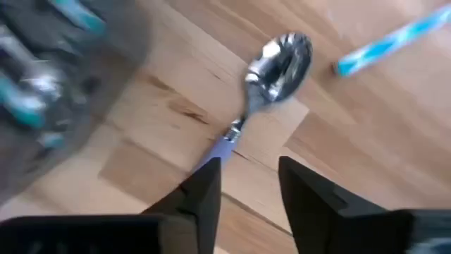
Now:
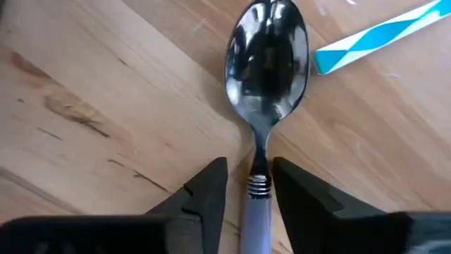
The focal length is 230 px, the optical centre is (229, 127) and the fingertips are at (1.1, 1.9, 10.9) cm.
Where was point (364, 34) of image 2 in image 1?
[369, 48]
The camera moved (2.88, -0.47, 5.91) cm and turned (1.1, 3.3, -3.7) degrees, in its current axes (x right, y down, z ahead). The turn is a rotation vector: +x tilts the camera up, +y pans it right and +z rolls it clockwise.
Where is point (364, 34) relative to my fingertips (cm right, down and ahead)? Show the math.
In image 1: (369, 48)
Lens distortion: small
With the camera's turn undone = (369, 48) rotated by (-1.1, -3.3, 3.7) degrees = (355, 64)
Shift in y = 64 - 34 = 30 px
Pixels from centre = 64 - 127 = -63 px
Depth = (focal length * move down - pixels from centre * move ahead) / shift = (230 * (-0.47) - (-63) * 5.91) / 30 = (-108.1 - (-372.33)) / 30 = 264.23 / 30 = 8.8 cm
Right of the camera = (x - centre x) * depth / focal length = (364 - 229) * 8.8 / 230 = 5.2 cm
Down from the camera = (y - centre y) * depth / focal length = (34 - 127) * 8.8 / 230 = -3.6 cm
Offset = (right, down, depth) - fingertips = (5.2, -3.6, 8.8) - (1.1, 1.9, 10.9) = (4.1, -5.5, -2.1) cm
If I closed now, would that point be between the fingertips? no
